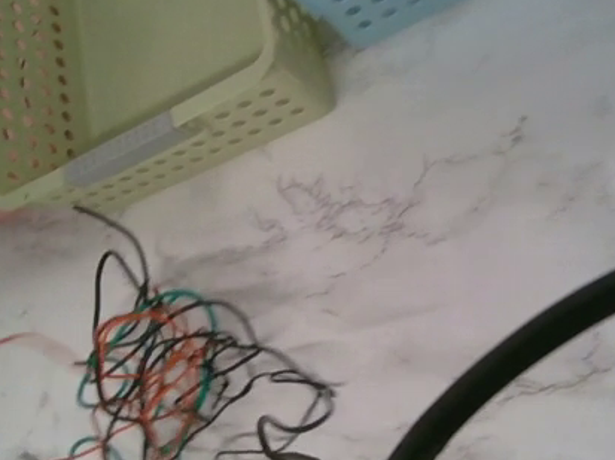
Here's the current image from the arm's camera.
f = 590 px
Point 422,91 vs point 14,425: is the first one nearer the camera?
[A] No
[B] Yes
B
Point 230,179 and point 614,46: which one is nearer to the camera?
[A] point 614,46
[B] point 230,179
A
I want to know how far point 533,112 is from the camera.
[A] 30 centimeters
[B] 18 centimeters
A
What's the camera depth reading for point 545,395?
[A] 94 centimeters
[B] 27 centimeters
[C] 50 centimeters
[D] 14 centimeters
B
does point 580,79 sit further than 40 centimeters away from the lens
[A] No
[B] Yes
A
